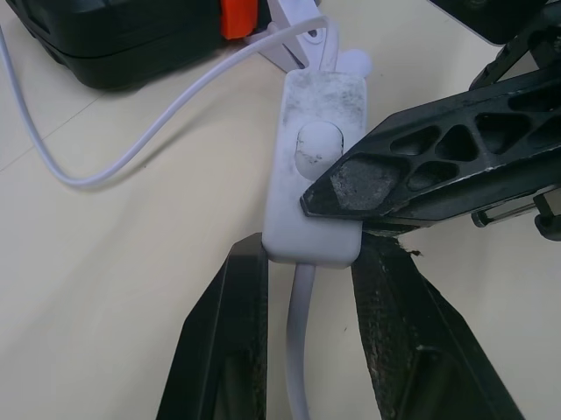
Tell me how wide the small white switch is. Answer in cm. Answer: 1.5 centimeters
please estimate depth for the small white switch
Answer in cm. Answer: 8.6 centimeters
